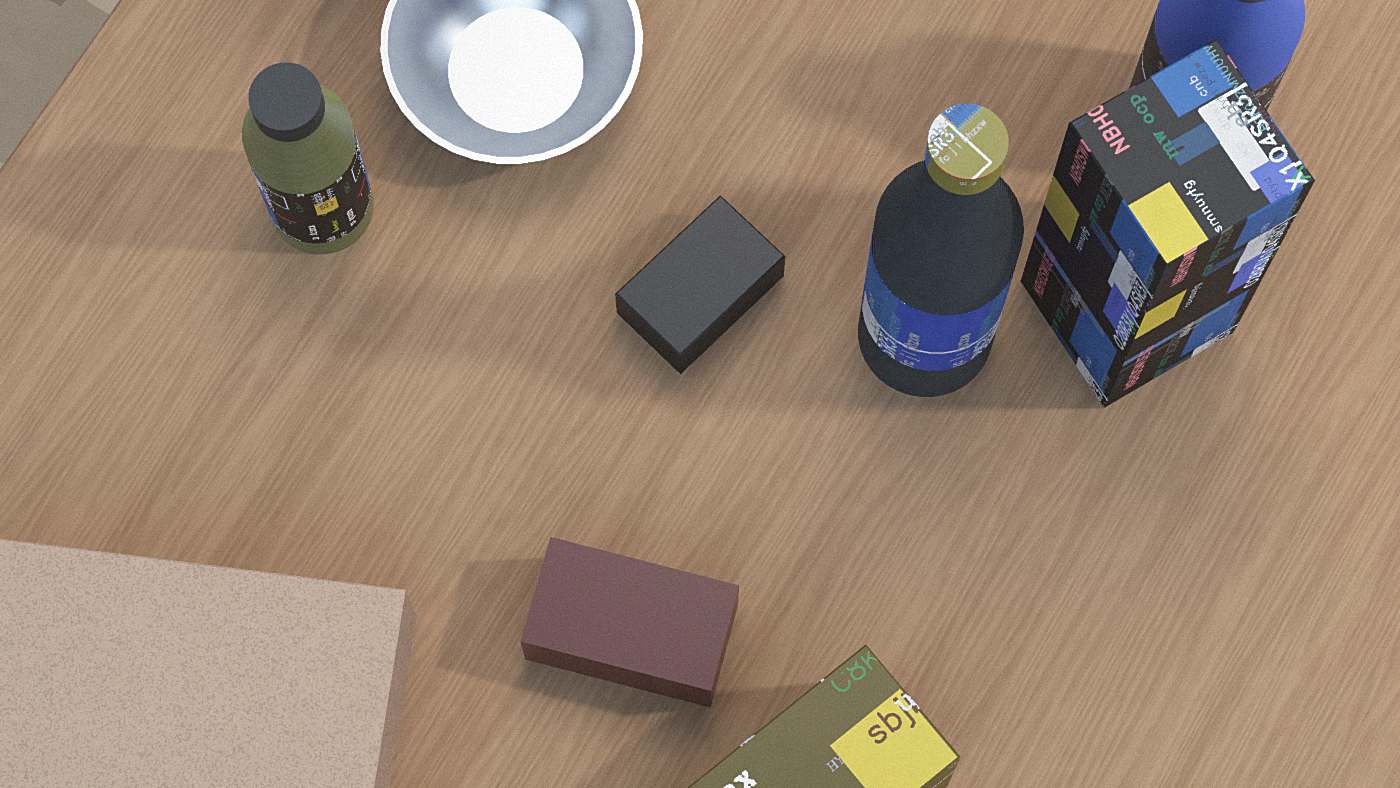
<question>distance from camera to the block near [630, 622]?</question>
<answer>Roughly 1.30 m</answer>
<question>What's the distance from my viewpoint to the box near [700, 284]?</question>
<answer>Roughly 1.35 m</answer>
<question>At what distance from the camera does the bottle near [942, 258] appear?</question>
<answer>Roughly 1.21 m</answer>
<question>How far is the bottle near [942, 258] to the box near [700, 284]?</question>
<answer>Roughly 0.17 m</answer>
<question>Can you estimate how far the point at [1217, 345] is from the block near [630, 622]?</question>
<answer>Roughly 0.29 m</answer>
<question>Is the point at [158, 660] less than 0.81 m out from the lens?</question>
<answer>No</answer>
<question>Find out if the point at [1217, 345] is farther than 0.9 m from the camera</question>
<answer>Yes</answer>
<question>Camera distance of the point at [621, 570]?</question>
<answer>Roughly 1.30 m</answer>
